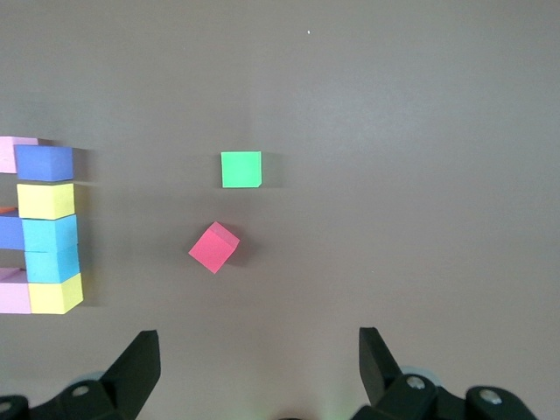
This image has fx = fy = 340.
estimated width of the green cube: 6.5 cm
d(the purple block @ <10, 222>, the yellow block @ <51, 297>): 15.1 cm
